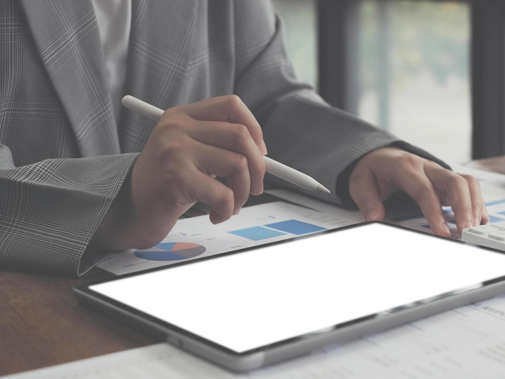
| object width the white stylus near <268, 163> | 0.9cm |
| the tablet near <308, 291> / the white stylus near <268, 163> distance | 14.4cm |
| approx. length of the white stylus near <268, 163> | 16.0cm |
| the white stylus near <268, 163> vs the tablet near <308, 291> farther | the white stylus |
